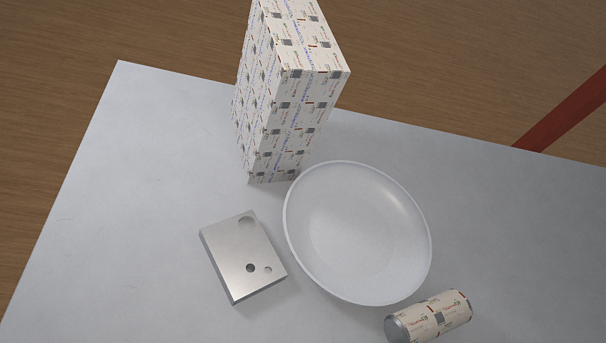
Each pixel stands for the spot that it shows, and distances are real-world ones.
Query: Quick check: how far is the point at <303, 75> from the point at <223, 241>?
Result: 263 millimeters.
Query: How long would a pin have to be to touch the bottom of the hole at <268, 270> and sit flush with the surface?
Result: 6 millimeters.
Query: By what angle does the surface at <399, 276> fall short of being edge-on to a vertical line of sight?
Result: 68°.
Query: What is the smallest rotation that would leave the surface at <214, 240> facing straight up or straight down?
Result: 0°.
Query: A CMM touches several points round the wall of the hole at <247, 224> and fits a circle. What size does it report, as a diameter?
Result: 27 millimeters.
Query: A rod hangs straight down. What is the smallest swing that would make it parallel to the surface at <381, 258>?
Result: 90°.
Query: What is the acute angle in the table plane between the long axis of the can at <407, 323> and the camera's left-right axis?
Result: 23°.
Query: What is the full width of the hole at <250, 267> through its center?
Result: 13 millimeters.
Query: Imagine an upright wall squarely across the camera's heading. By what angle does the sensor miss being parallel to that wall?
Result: 51°.
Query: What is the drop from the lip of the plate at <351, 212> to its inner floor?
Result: 33 millimeters.
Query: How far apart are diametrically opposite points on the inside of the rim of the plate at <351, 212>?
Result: 250 millimeters.
